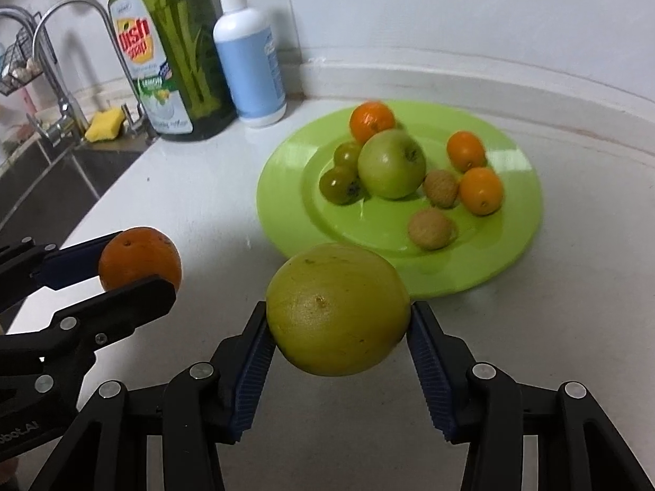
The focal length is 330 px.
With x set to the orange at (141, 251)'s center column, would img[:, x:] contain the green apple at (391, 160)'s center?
Yes

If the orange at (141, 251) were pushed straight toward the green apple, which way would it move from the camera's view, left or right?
Right

